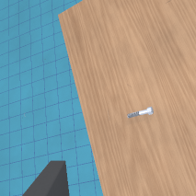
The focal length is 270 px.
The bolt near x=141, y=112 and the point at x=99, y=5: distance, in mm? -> 165
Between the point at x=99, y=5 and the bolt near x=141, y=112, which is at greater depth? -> point at x=99, y=5
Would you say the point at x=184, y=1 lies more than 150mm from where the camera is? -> Yes.
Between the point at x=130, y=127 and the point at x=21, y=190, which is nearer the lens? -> point at x=130, y=127
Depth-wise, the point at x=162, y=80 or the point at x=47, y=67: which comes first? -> point at x=162, y=80
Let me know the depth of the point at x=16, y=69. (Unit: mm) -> 417
